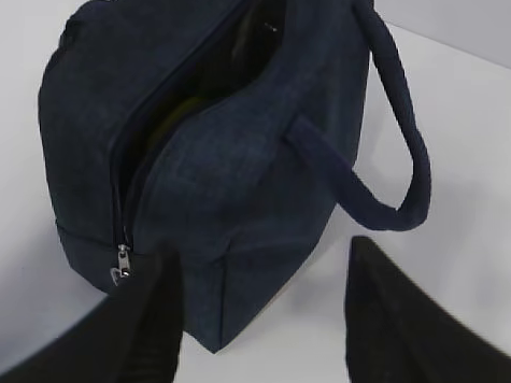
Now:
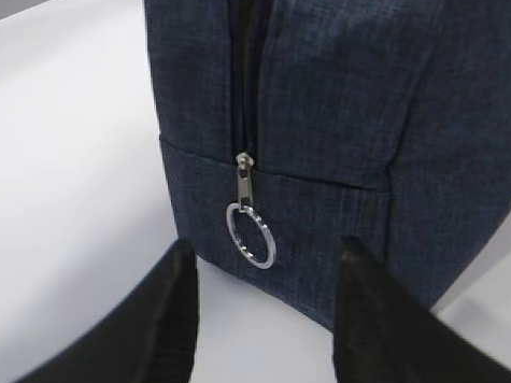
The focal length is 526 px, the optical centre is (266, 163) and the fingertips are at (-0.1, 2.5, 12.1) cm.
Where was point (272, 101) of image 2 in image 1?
[143, 229]
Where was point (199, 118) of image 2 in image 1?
[89, 221]
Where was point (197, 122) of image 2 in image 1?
[87, 223]
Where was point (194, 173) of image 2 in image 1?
[84, 248]
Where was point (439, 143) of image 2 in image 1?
[253, 246]
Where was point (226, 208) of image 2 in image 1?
[109, 269]
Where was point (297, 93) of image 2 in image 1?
[160, 228]
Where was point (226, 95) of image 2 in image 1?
[110, 213]
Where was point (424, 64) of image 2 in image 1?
[242, 221]
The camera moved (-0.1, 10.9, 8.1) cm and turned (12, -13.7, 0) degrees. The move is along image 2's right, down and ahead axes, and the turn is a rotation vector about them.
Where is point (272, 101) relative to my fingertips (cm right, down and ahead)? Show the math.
In image 1: (143, 229)
Lens distortion: small
With the camera's turn undone = (143, 229) rotated by (-12, 13.7, 0) degrees = (269, 343)
Shift in y = 343 - 101 = 242 px
Pixels from centre = 343 - 163 = 180 px
Depth = (focal length * move down - pixels from centre * move ahead) / shift = (526 * 10.9 - 180 * 8.1) / 242 = (5733.4 - 1458) / 242 = 4275.4 / 242 = 17.7 cm
Right of the camera = (x - centre x) * depth / focal length = (272 - 266) * 17.7 / 526 = 0.2 cm
Down from the camera = (y - centre y) * depth / focal length = (101 - 163) * 17.7 / 526 = -2.1 cm
From the fingertips = (right, down, depth) - fingertips = (0.2, -2.1, 17.7) - (-0.1, 2.5, 12.1) = (0.3, -4.6, 5.6) cm
Between the fingers? no
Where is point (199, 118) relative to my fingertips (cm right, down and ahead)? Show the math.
In image 1: (89, 221)
Lens distortion: small
With the camera's turn undone = (89, 221) rotated by (-12, 13.7, 0) degrees = (217, 331)
Shift in y = 331 - 118 = 213 px
Pixels from centre = 331 - 163 = 168 px
Depth = (focal length * move down - pixels from centre * move ahead) / shift = (526 * 10.9 - 168 * 8.1) / 213 = (5733.4 - 1360.8) / 213 = 4372.6 / 213 = 20.5 cm
Right of the camera = (x - centre x) * depth / focal length = (199 - 266) * 20.5 / 526 = -2.6 cm
Down from the camera = (y - centre y) * depth / focal length = (118 - 163) * 20.5 / 526 = -1.8 cm
From the fingertips = (right, down, depth) - fingertips = (-2.6, -1.8, 20.5) - (-0.1, 2.5, 12.1) = (-2.5, -4.3, 8.4) cm
Between the fingers? no
